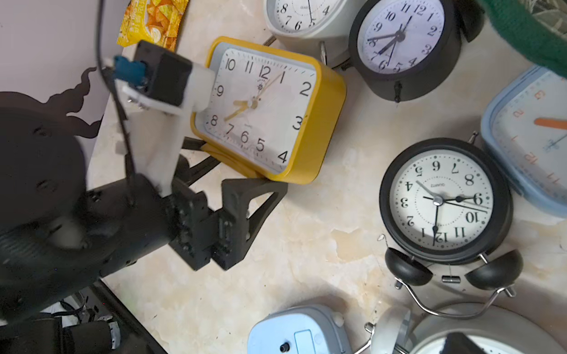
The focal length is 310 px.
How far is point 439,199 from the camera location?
21.6 centimetres

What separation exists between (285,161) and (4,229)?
0.578 feet

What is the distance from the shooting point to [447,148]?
21.7 cm

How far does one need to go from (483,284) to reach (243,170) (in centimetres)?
20.9

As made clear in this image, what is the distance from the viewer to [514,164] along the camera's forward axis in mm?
201

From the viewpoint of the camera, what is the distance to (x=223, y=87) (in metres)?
0.311

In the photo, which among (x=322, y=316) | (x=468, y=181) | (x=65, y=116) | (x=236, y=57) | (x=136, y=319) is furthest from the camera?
(x=65, y=116)

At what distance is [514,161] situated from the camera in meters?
0.204

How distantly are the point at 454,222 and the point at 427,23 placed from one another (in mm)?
152

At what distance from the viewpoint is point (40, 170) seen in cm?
15.5

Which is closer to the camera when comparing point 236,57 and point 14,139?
point 14,139

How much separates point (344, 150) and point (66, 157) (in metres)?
0.228

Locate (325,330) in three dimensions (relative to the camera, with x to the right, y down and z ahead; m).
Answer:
(0.036, 0.121, 0.256)

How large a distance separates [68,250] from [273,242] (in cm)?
20.1

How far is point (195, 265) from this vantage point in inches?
9.75

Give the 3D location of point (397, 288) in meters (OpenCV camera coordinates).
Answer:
(0.099, 0.089, 0.259)

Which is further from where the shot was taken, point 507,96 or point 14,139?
point 507,96

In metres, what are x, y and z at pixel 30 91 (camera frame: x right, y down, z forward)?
(-0.453, -0.143, 0.570)

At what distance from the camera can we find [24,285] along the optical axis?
0.601 feet

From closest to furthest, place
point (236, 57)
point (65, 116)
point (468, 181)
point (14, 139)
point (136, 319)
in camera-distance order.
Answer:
point (14, 139) → point (468, 181) → point (236, 57) → point (136, 319) → point (65, 116)

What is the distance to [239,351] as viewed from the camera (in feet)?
1.122

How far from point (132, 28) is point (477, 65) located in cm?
50.8

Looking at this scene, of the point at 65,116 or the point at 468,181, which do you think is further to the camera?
the point at 65,116
